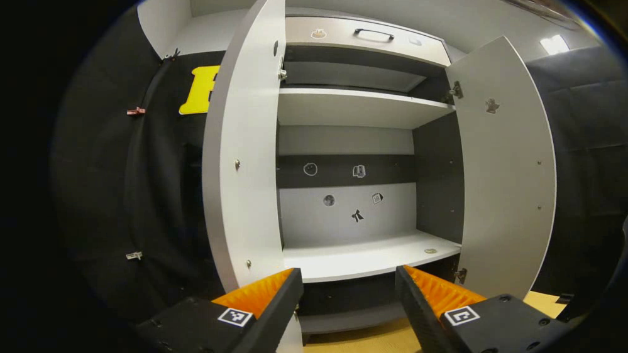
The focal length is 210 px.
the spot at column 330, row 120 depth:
595 mm
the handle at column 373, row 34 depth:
406 mm
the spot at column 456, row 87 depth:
389 mm
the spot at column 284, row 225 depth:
658 mm
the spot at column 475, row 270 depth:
335 mm
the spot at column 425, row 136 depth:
583 mm
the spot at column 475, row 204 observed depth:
366 mm
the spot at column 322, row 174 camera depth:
662 mm
